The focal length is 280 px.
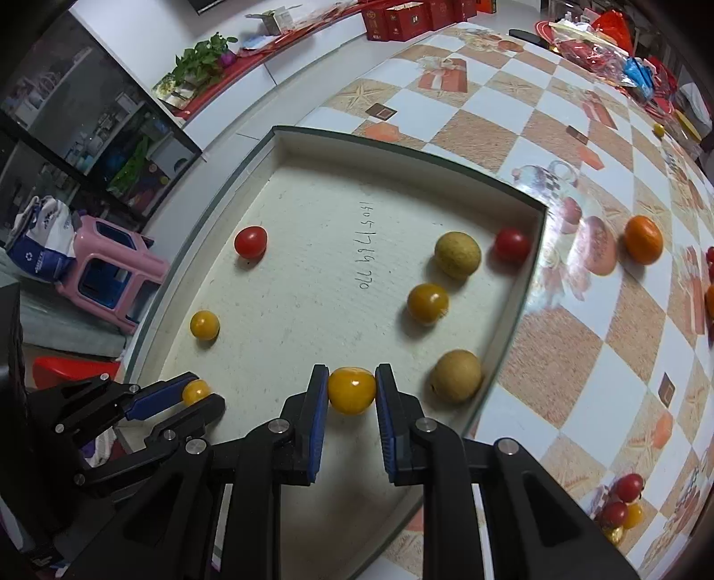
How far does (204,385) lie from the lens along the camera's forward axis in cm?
15.5

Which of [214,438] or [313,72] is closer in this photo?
[214,438]

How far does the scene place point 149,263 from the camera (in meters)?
0.912

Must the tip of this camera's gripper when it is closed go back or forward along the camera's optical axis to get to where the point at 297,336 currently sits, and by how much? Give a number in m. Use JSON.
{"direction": "forward", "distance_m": 0.037}

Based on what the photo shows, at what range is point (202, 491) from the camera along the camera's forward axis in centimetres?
5.0

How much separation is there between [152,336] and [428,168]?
0.232 m

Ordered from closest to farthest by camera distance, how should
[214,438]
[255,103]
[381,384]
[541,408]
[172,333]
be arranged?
[381,384]
[541,408]
[214,438]
[172,333]
[255,103]

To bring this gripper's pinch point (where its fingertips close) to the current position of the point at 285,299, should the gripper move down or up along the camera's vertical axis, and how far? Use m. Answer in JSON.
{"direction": "up", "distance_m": 0.040}

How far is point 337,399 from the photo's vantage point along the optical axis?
110mm

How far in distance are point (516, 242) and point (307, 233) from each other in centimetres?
13.6

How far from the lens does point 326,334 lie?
6.41 inches

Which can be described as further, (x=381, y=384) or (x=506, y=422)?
(x=506, y=422)

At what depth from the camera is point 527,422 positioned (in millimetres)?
126

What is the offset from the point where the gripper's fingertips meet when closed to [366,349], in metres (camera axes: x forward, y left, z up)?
(0.026, -0.008, 0.011)

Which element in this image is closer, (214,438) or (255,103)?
(214,438)

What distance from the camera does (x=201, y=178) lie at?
112.0 centimetres

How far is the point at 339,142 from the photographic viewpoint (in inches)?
6.77

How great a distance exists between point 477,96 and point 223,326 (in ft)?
1.044

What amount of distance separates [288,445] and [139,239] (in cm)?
134.4

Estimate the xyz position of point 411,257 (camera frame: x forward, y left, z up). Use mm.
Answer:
(164, -38, 29)

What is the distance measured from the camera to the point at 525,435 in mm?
124

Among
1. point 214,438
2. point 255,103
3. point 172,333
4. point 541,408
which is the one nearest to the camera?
point 541,408

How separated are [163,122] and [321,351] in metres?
1.410

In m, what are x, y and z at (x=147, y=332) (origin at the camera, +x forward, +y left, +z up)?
(0.166, 0.153, -0.021)

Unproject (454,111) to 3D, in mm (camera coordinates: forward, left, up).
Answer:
(197, -99, 182)

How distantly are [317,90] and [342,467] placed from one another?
1588 millimetres

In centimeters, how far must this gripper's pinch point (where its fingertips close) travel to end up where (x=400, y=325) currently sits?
4.5
